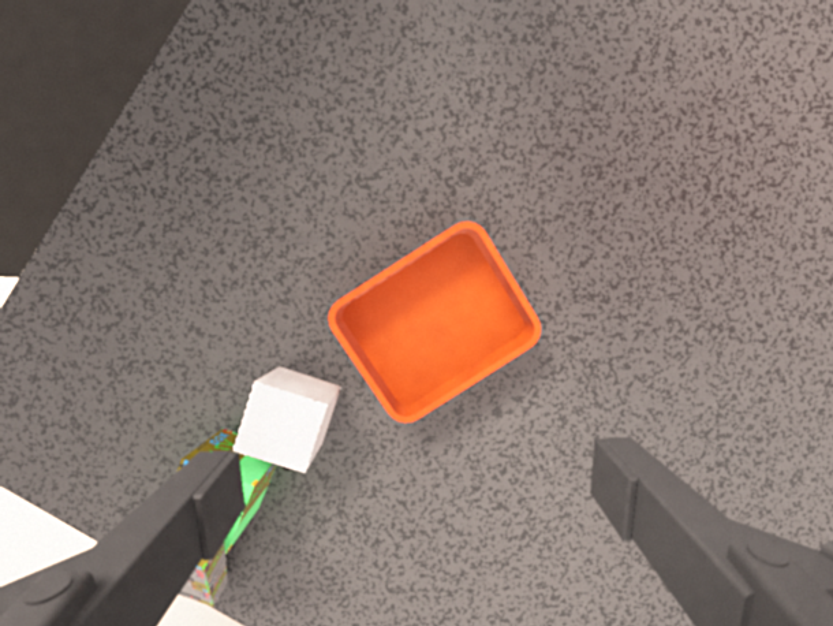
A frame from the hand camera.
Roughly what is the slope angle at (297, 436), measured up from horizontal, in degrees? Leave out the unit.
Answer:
0
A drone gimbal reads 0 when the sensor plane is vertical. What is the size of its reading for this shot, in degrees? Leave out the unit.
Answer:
86
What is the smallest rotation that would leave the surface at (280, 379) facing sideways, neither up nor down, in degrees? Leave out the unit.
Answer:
0
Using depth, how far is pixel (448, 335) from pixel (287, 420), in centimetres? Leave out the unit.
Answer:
14.6
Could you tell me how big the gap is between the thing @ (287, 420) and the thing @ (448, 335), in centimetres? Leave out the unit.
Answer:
3.0
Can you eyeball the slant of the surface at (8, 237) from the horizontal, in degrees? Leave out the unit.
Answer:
90
